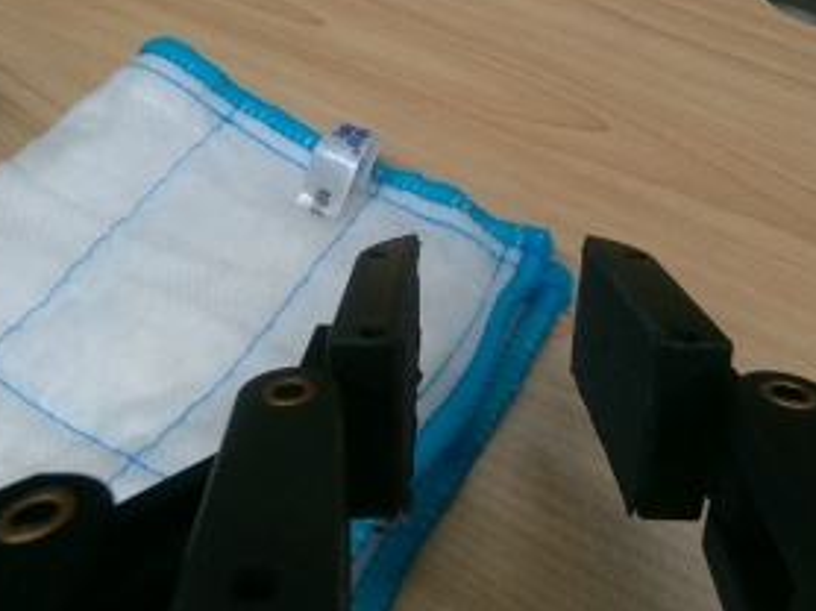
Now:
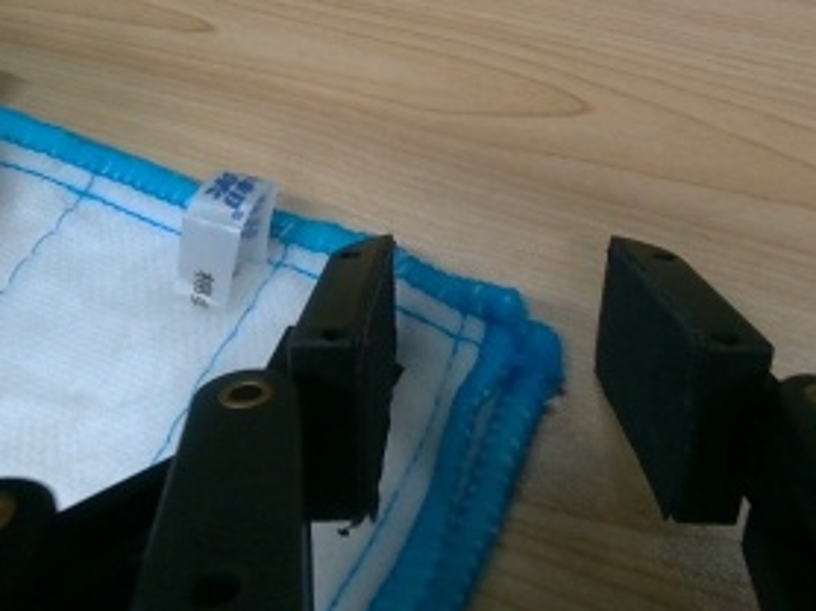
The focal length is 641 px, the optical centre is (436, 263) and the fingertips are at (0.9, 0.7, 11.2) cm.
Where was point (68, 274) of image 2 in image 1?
[216, 176]
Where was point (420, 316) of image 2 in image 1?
[476, 240]
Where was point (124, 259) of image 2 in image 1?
[257, 173]
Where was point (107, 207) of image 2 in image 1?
[244, 133]
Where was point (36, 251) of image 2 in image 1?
[190, 154]
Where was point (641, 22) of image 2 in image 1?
[651, 74]
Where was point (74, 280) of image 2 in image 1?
[220, 181]
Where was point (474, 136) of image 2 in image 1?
[520, 133]
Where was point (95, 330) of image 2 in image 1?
[236, 218]
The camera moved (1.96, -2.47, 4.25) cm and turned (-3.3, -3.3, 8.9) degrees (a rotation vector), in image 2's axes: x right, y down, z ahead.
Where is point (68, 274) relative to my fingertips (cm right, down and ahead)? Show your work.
In image 1: (216, 176)
Lens distortion: small
Without the rotation = (216, 176) rotated by (3.3, 3.3, -8.9) degrees = (241, 172)
Parallax in x = 241 - 68 = 173 px
Pixels from centre = 241 - 436 = -195 px
Depth = (focal length · move right - pixels from centre · move ahead) / parallax = (641 · 1.96 - (-195) · 4.25) / 173 = (1256.36 - (-828.75)) / 173 = 2085.11 / 173 = 12.1 cm
Right of the camera = (x - centre x) · depth / focal length = (68 - 436) · 12.1 / 641 = -6.9 cm
Down from the camera = (y - centre y) · depth / focal length = (274 - 263) · 12.1 / 641 = 0.2 cm
Offset = (right, down, depth) - fingertips = (-6.9, 0.2, 12.1) - (0.9, 0.7, 11.2) = (-7.8, -0.5, 0.9) cm
Is that point where the fingertips would close? no
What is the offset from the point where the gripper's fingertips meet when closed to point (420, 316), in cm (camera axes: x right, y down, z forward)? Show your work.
In image 1: (476, 240)
Lens distortion: small
Without the rotation = (476, 240) rotated by (3.3, 3.3, -8.9) degrees = (506, 194)
Parallax in y = 194 - 316 = -122 px
Pixels from centre = 194 - 263 = -69 px
Depth = (focal length · move down - pixels from centre · move ahead) / parallax = (641 · (-2.47) - (-69) · 4.25) / (-122) = (-1583.27 - (-293.25)) / (-122) = -1290.02 / (-122) = 10.6 cm
Right of the camera = (x - centre x) · depth / focal length = (420 - 436) · 10.6 / 641 = -0.3 cm
Down from the camera = (y - centre y) · depth / focal length = (316 - 263) · 10.6 / 641 = 0.9 cm
Offset = (right, down, depth) - fingertips = (-0.3, 0.9, 10.6) - (0.9, 0.7, 11.2) = (-1.2, 0.2, -0.6) cm
Is that point where the fingertips would close? yes
